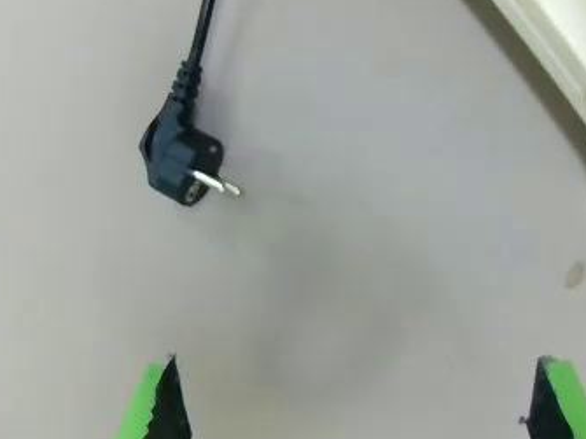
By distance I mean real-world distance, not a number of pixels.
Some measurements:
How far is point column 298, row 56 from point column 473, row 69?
approx 94 mm
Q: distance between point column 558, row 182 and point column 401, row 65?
It's about 106 mm.
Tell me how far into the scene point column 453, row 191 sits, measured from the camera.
That's 322 mm.
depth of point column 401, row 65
Its depth is about 323 mm.
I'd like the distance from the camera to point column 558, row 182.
Maybe 321 mm.
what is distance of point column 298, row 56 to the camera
Maybe 324 mm.
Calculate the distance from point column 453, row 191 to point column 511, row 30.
Straight line: 96 mm.
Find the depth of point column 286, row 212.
324 mm, roughly.
